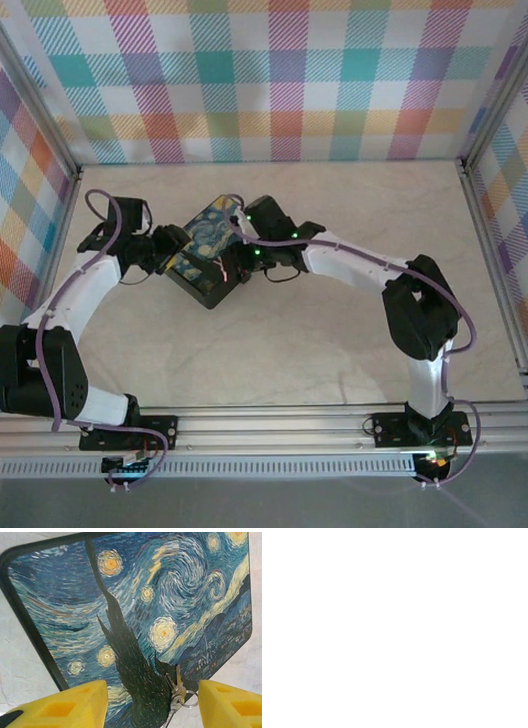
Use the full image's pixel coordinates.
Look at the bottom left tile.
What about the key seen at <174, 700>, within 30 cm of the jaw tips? yep
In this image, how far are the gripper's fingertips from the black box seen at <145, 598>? ~7.5 cm
